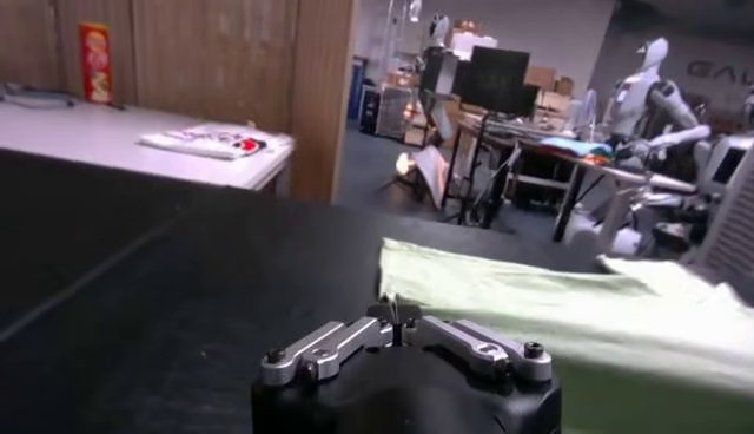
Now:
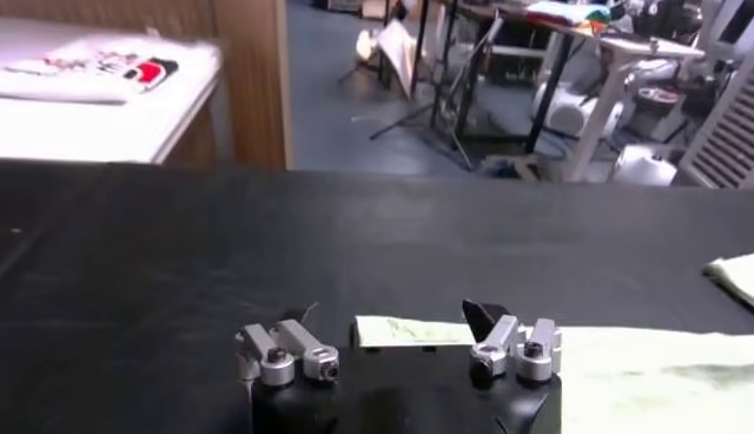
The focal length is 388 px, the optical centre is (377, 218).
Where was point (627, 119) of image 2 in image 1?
[649, 250]
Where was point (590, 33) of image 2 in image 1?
[593, 163]
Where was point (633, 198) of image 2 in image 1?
[585, 254]
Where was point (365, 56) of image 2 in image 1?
[403, 172]
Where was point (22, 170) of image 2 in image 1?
[176, 182]
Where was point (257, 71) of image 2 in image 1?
[317, 159]
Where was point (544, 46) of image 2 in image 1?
[567, 179]
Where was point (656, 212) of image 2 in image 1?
[600, 263]
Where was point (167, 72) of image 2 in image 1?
[260, 147]
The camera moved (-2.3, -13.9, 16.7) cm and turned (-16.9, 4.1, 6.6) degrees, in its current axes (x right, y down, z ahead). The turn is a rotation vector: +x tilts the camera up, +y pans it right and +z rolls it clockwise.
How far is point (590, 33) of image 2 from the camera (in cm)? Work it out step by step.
Same point in image 1: (593, 163)
Lens distortion: small
With the camera's turn undone = (593, 163) rotated by (16.9, -4.1, -6.6) degrees = (562, 17)
Disparity in x = 562 - 590 = -28 px
Pixels from centre = 562 - 377 = 185 px
Depth = (focal length * move right - pixels from centre * move ahead) / disparity = (388 * (-2.3) - 185 * 16.7) / (-28) = (-892.4 - 3089.5) / (-28) = -3981.9 / (-28) = 142.2 cm
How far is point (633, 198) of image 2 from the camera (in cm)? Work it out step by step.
Same point in image 1: (585, 254)
Lens distortion: small
With the camera's turn undone = (585, 254) rotated by (16.9, -4.1, -6.6) degrees = (551, 117)
Disparity in x = 551 - 633 = -82 px
Pixels from centre = 551 - 377 = 174 px
Depth = (focal length * move right - pixels from centre * move ahead) / disparity = (388 * (-2.3) - 174 * 16.7) / (-82) = (-892.4 - 2905.8) / (-82) = -3798.2 / (-82) = 46.3 cm
